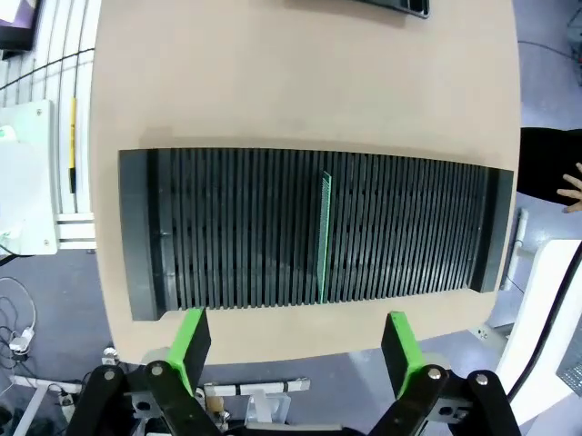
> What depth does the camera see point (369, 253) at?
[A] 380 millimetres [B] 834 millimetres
[A] 380 millimetres
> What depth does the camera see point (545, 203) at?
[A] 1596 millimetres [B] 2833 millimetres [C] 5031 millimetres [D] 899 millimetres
[A] 1596 millimetres
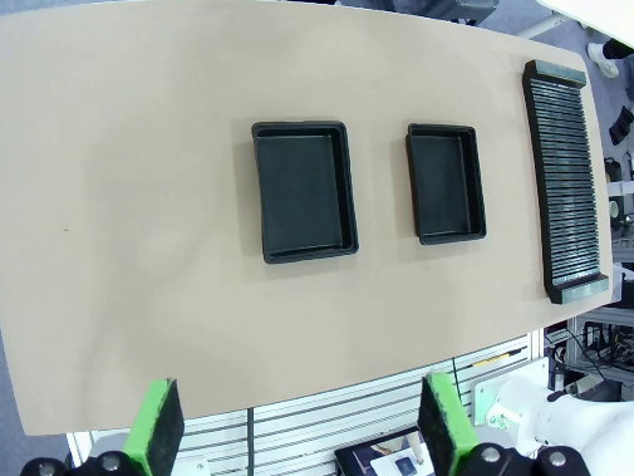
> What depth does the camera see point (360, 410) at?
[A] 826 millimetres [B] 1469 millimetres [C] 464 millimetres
[A] 826 millimetres
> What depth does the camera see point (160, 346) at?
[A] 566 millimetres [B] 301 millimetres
[A] 566 millimetres
